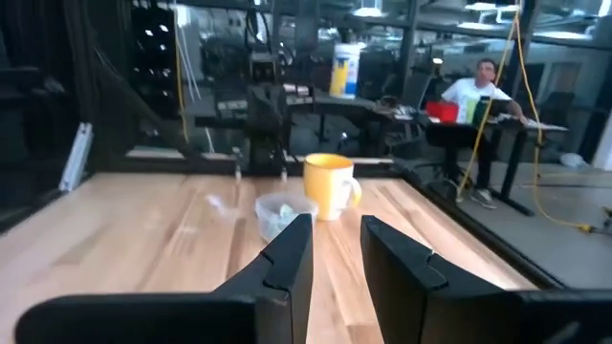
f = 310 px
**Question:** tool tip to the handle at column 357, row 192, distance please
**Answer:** 401 mm

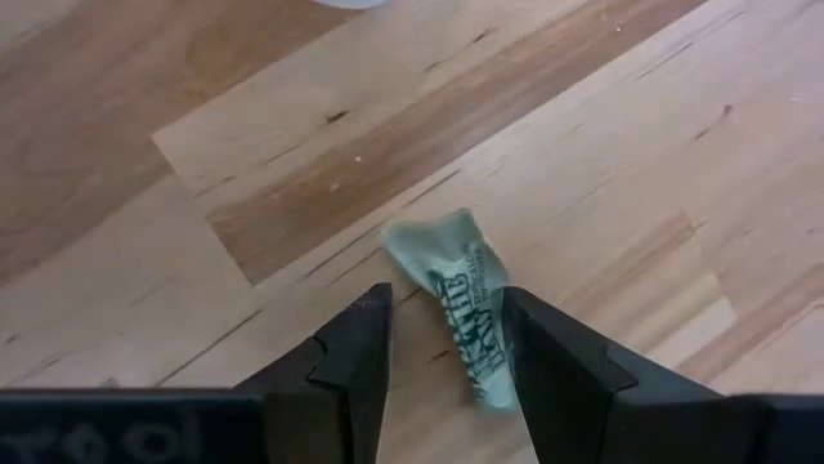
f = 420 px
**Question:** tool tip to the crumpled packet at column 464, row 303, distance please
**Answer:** 4 mm

